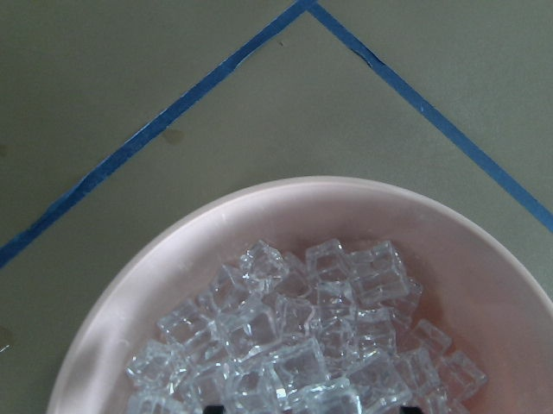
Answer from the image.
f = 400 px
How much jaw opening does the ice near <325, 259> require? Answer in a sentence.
The ice near <325, 259> is approximately 2.1 cm in width.
